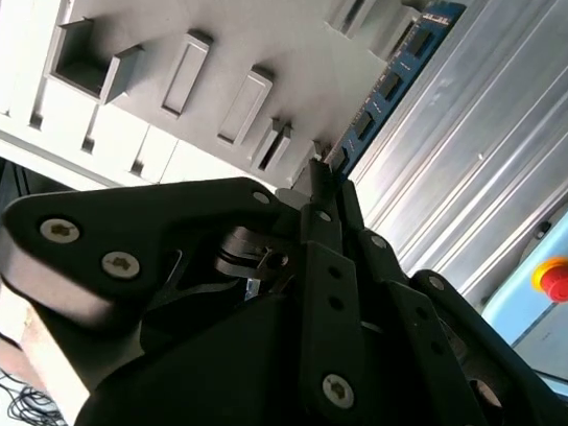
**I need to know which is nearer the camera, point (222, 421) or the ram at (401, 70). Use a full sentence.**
Checking point (222, 421) against the ram at (401, 70), the one with less depth is point (222, 421).

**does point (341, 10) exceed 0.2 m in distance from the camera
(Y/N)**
Y

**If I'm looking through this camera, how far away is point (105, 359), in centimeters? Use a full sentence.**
Point (105, 359) has a depth from the camera of 7.1 cm.

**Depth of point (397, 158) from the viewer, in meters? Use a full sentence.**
Point (397, 158) sits 0.328 m from the camera.

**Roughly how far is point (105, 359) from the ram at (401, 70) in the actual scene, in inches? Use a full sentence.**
The distance from point (105, 359) to the ram at (401, 70) is 5.0 in.

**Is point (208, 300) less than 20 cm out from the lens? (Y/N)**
Y

